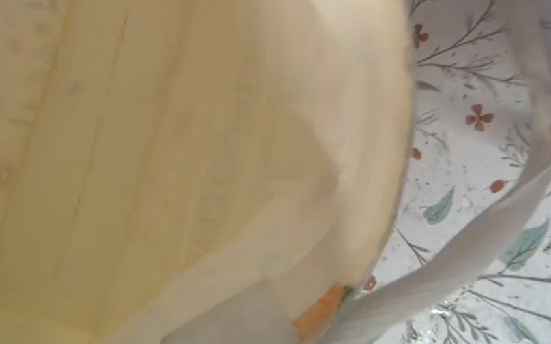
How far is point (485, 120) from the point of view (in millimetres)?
257

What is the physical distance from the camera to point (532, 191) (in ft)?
0.76

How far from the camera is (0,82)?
0.29 metres

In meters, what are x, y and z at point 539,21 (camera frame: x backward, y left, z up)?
(-0.236, -0.138, 0.074)

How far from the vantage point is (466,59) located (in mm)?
264

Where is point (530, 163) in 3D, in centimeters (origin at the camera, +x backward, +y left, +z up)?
(-23.4, -12.7, 0.5)

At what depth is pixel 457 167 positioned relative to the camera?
0.878ft

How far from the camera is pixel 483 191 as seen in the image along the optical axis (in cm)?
25.8

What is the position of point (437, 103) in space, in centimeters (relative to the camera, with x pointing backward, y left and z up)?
(-27.7, -9.8, 4.0)

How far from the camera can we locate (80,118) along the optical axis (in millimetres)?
313

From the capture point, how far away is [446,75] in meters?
0.27

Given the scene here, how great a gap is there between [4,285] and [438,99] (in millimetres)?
301

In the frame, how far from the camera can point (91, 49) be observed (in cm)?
31.0
